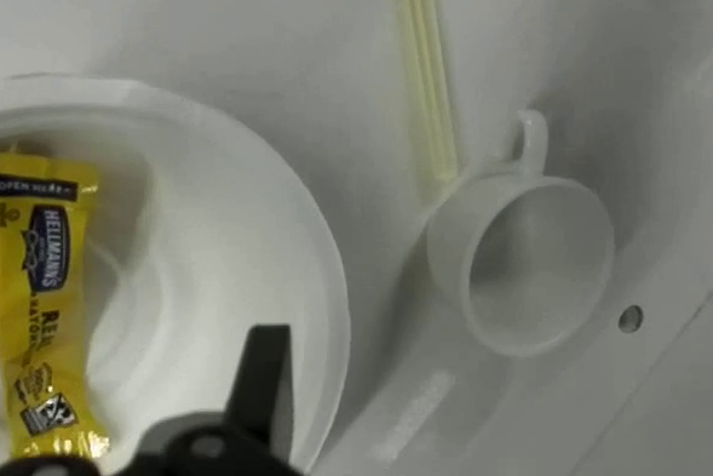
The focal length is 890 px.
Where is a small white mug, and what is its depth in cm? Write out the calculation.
Position in the image: (525, 264)
Edges: (471, 178), (580, 326)
Apparent size = √((580 − 471)² + (326 − 178)²) = 184 px
Real size ≈ 6.4 cm
Depth = focal length × real size ÷ apparent size = 890 × 6.4 ÷ 184 = 31.0 cm
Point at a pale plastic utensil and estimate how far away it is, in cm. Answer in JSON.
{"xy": [424, 29], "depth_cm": 30.0}
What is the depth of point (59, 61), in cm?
25.2
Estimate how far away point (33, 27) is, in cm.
24.6
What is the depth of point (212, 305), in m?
0.288
